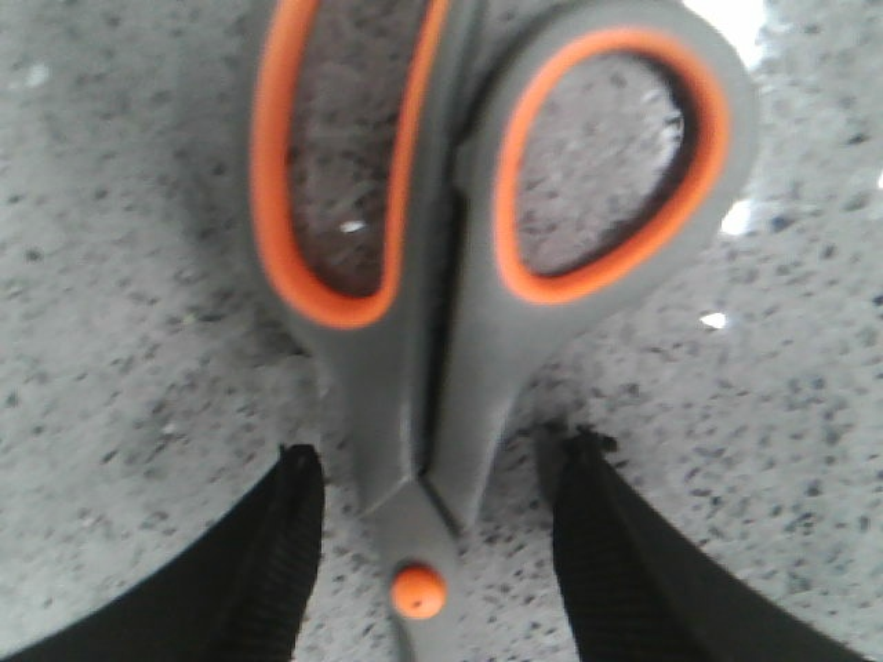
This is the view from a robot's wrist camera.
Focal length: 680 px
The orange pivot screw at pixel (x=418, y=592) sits 12.9 cm from the camera.
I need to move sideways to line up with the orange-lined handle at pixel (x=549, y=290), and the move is 1.8 cm to the right.
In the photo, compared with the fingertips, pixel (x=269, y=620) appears lower.
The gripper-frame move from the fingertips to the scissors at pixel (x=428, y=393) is 0.2 cm to the left, 1.4 cm up and 1.0 cm forward.
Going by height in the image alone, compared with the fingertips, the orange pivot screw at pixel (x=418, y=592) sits lower.
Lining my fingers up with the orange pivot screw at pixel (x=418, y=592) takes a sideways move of 0.4 cm to the left.
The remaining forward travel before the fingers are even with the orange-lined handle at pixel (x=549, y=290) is 0.9 cm.
